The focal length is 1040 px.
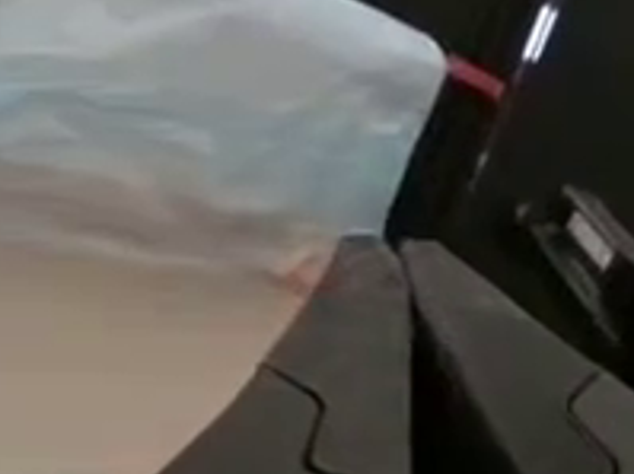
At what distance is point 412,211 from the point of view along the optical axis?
0.806 m

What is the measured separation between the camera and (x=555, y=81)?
2.572 m

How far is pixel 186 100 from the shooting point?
0.244m

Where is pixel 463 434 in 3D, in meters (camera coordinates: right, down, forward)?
(0.011, 0.014, 0.079)

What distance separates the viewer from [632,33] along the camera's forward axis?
2.589m

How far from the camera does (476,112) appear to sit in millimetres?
792

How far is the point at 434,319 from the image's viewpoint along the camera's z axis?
0.283 ft

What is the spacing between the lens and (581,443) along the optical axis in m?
0.066

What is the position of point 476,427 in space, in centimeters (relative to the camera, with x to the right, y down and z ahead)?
(1.1, 1.3, 7.5)

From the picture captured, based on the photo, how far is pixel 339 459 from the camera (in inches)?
2.49

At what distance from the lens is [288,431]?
6.7 centimetres
